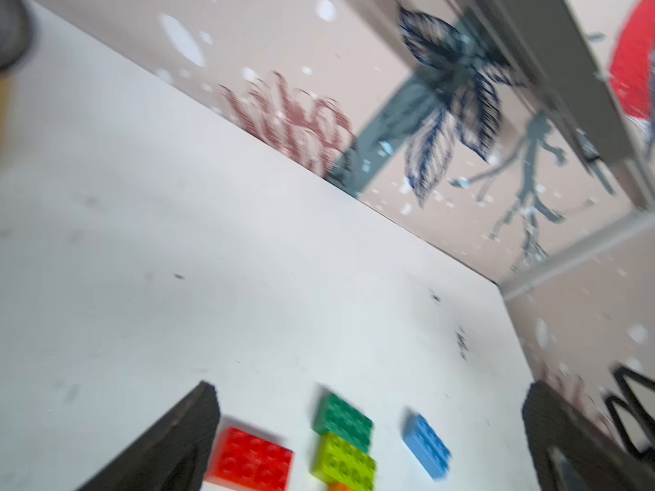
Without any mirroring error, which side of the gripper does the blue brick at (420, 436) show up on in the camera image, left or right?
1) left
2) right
2) right
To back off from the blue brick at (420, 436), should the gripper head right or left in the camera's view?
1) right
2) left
2) left
